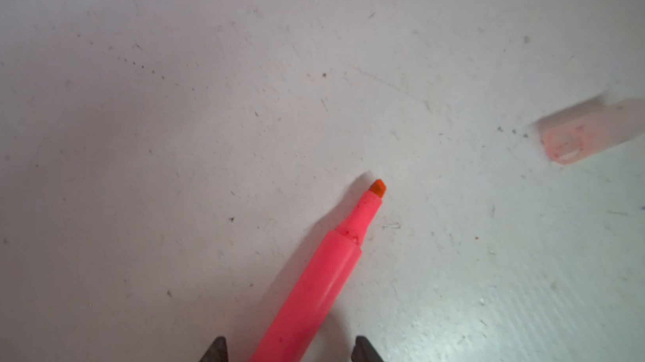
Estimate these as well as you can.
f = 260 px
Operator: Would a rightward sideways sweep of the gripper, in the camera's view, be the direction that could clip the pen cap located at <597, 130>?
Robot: Yes
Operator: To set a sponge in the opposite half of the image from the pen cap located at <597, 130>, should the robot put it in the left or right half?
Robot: Left
